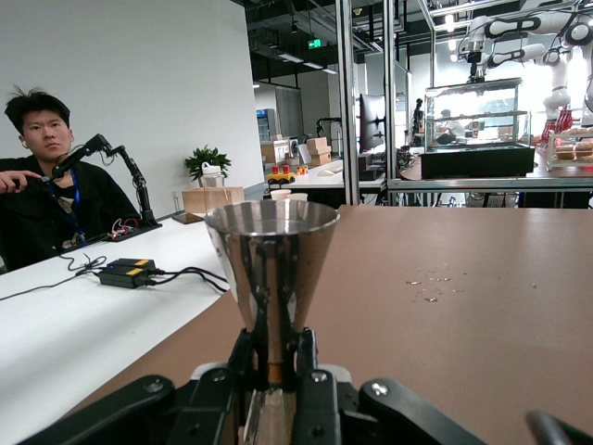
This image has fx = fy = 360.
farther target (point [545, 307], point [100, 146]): Point [100, 146].
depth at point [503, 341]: 46 cm.
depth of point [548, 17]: 190 cm.
